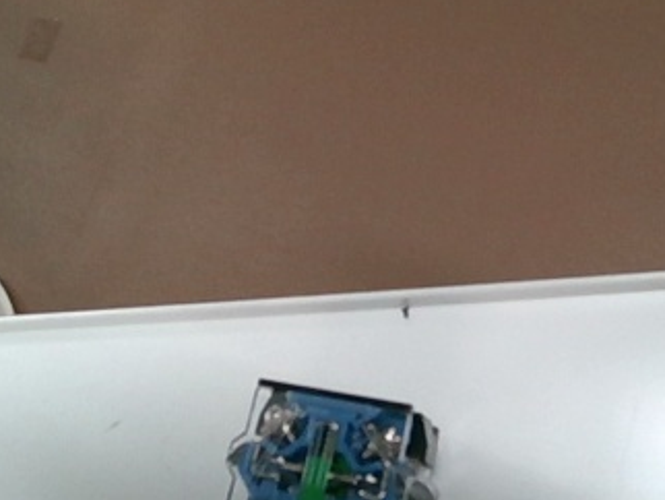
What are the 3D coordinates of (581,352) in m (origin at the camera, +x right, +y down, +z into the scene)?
(0.054, 0.022, 0.171)

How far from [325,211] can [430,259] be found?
0.064 m

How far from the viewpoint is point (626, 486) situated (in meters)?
0.162

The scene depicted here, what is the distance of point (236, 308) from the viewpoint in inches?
7.86

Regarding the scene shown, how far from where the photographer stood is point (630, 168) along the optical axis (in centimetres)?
38.4

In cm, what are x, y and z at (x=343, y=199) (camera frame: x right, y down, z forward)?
(0.7, -2.7, 42.8)

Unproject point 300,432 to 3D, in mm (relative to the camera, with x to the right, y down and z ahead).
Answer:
(-6, 37, 163)

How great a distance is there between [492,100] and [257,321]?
0.851ft

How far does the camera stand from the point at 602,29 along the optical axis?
1.337ft

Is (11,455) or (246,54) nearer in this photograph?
(11,455)

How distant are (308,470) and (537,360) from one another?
0.056 meters

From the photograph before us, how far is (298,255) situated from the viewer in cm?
42.8

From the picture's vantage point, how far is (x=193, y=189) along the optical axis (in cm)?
46.0

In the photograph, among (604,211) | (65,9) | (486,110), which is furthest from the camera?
(65,9)

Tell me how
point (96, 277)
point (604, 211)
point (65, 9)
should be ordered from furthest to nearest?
point (65, 9)
point (96, 277)
point (604, 211)

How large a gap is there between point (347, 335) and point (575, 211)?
0.231 metres

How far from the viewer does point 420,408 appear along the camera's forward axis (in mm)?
181

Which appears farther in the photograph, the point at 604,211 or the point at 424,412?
the point at 604,211

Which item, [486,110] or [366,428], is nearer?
[366,428]

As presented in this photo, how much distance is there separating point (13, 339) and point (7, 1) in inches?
15.58

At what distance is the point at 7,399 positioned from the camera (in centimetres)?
21.8

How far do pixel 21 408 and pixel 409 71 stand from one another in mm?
289

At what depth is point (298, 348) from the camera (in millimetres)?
194
